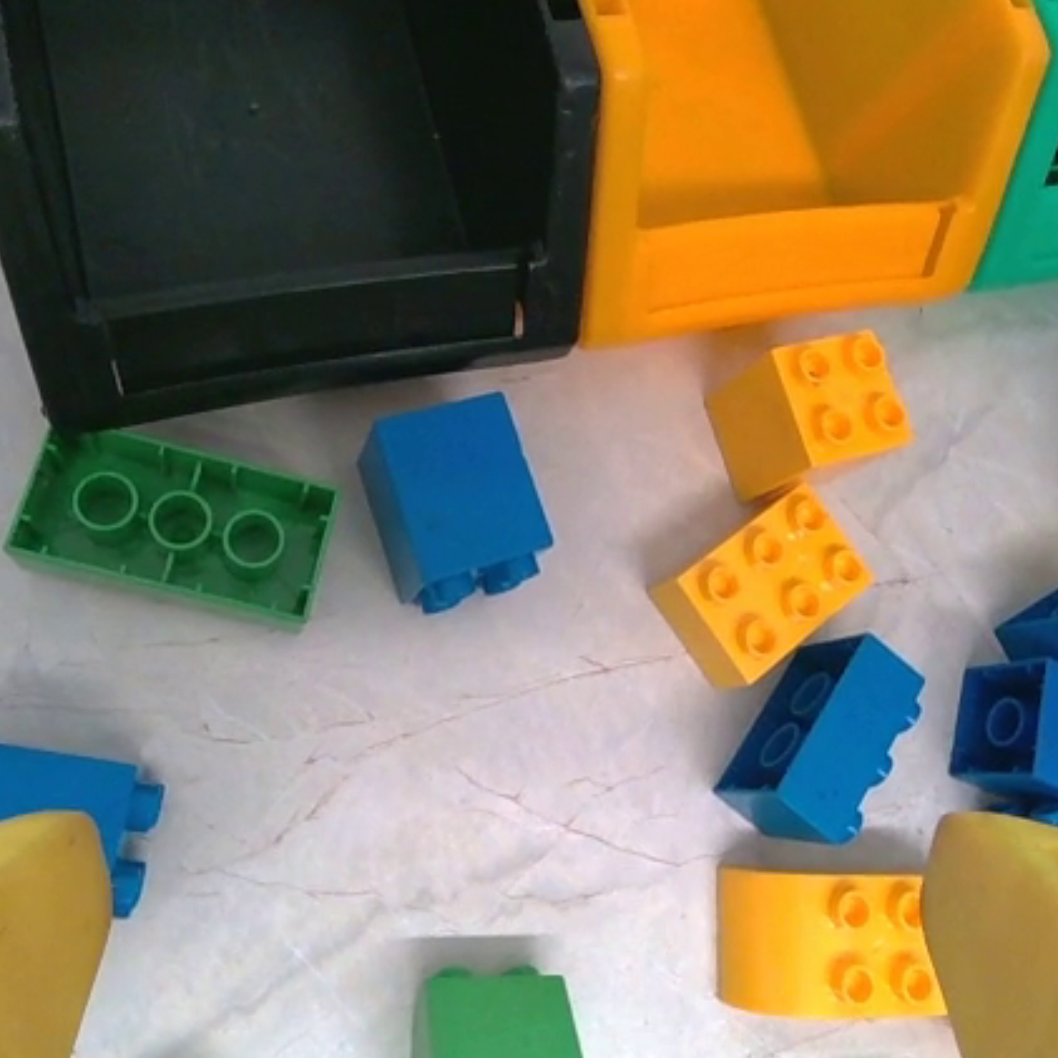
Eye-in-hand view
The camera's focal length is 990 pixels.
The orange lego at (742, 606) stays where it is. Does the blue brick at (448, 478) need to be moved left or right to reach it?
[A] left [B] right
[B]
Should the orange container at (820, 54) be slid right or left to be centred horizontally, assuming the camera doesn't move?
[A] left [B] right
[A]
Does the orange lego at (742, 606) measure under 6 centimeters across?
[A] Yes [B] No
[A]
